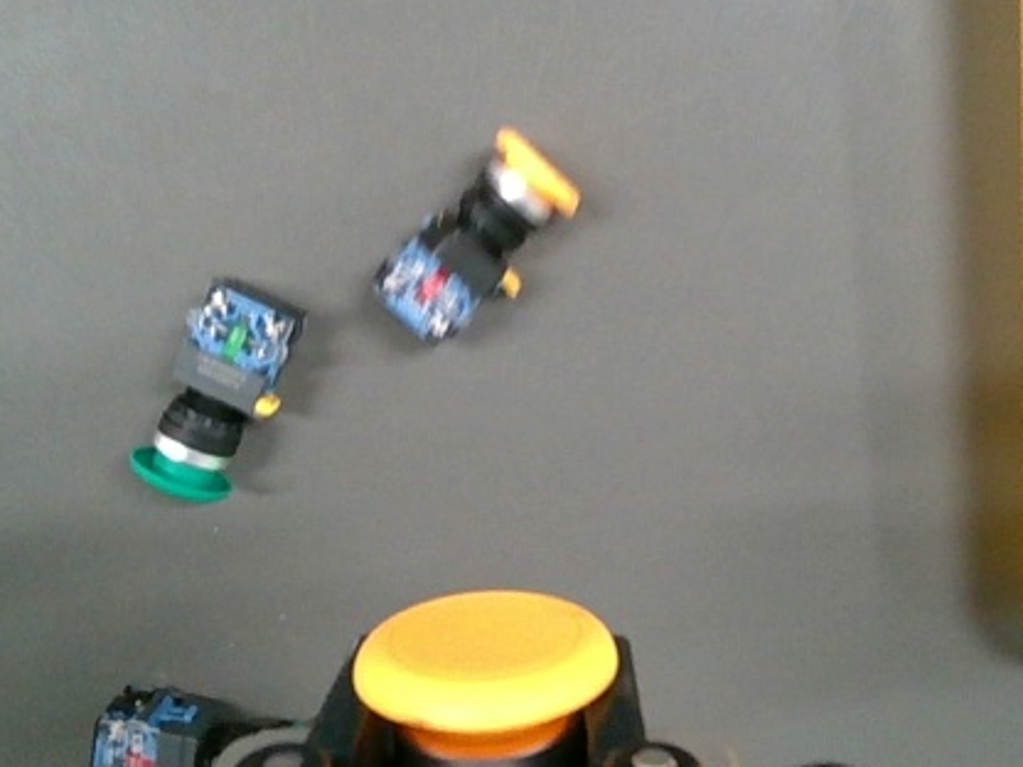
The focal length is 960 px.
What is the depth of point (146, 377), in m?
0.362
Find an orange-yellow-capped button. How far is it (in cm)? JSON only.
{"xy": [485, 662], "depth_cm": 13.5}
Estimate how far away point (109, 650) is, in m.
0.380
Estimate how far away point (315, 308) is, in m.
0.361
